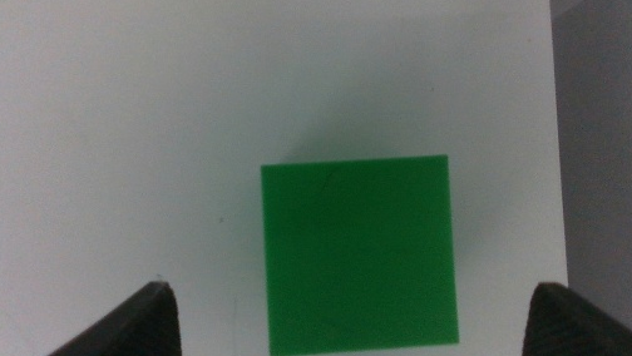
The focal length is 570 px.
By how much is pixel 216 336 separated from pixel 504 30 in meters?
0.147

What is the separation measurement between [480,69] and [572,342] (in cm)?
12.4

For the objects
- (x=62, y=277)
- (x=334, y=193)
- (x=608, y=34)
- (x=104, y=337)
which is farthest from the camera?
(x=608, y=34)

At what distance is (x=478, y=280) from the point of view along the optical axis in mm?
199

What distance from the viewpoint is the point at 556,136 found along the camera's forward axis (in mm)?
205

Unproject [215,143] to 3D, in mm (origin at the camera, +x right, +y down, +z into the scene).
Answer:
(-35, -12, 196)

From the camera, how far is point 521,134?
0.202 meters

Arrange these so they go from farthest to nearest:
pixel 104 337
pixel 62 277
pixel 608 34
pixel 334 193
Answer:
1. pixel 608 34
2. pixel 62 277
3. pixel 334 193
4. pixel 104 337

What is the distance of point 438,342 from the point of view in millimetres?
138

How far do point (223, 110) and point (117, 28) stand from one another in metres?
0.046

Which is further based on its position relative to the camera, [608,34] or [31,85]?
[608,34]

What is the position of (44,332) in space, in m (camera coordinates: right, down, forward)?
(-0.091, 0.052, 0.192)

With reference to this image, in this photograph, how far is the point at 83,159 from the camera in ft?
0.636

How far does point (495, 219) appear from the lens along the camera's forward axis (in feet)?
0.658

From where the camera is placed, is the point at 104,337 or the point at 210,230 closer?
the point at 104,337

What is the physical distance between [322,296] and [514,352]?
0.098 metres

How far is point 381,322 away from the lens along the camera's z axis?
0.137 metres

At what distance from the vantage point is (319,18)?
19.9 cm

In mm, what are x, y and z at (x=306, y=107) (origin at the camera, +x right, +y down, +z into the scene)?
(-3, -25, 199)

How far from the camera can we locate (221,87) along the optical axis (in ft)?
0.647

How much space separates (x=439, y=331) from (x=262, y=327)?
7.6 cm

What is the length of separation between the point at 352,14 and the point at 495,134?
0.218 feet

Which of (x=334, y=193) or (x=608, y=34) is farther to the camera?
(x=608, y=34)
